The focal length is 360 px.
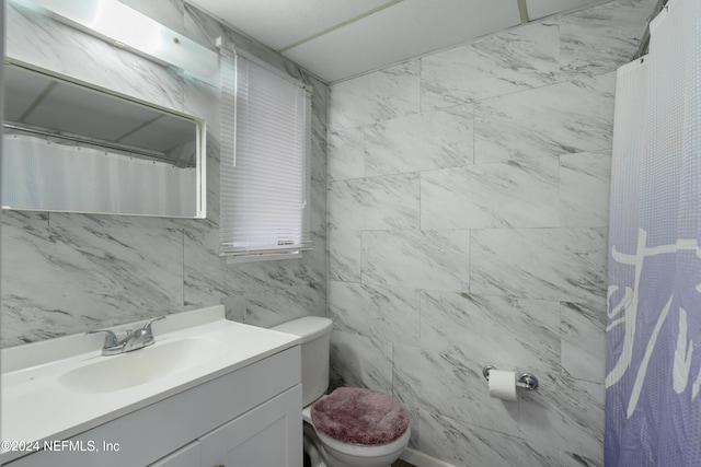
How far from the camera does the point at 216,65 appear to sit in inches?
62.6

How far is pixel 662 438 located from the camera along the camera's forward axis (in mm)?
924

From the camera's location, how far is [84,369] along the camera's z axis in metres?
1.15

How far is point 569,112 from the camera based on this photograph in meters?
1.59

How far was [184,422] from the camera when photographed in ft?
3.34

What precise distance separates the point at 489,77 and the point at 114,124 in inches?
64.7

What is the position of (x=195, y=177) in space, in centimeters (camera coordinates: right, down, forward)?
(-67, -24, 156)

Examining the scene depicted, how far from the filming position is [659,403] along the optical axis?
3.15ft

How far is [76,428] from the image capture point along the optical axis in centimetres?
82

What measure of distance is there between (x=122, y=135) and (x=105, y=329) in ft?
2.31

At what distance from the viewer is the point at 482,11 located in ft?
5.28

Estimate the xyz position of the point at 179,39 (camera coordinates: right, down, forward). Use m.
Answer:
(-0.66, -0.75, 1.40)

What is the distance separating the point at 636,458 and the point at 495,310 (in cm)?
73

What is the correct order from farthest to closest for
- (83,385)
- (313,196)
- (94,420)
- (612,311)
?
1. (313,196)
2. (612,311)
3. (83,385)
4. (94,420)

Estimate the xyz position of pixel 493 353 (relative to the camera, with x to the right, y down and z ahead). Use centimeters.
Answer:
(69, 58, 175)

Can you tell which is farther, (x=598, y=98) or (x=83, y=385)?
(x=598, y=98)

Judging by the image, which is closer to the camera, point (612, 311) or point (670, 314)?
point (670, 314)

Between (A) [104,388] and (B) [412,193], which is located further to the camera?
(B) [412,193]

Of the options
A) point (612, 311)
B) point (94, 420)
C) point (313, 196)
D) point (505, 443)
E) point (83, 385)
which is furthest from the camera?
point (313, 196)

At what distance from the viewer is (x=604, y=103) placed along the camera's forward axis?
152 cm

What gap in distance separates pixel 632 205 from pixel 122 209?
182 cm

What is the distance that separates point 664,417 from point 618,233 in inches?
27.0

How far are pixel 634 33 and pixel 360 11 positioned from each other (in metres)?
1.13
